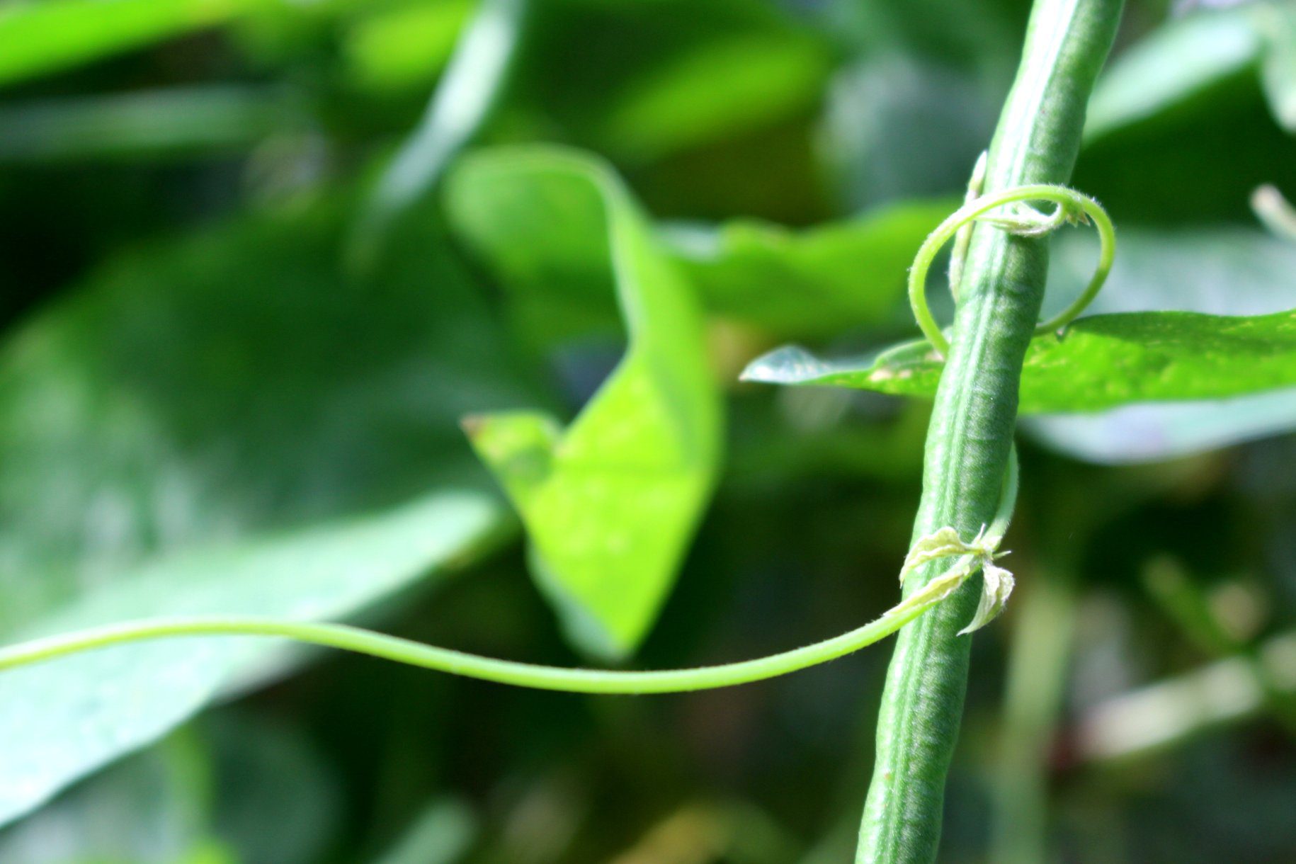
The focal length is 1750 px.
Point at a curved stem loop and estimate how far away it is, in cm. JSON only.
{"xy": [1015, 226], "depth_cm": 14.8}
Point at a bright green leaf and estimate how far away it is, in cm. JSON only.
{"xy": [624, 433], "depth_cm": 22.0}
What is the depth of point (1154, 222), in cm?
26.6
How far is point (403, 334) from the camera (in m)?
0.290
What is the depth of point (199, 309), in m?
0.295
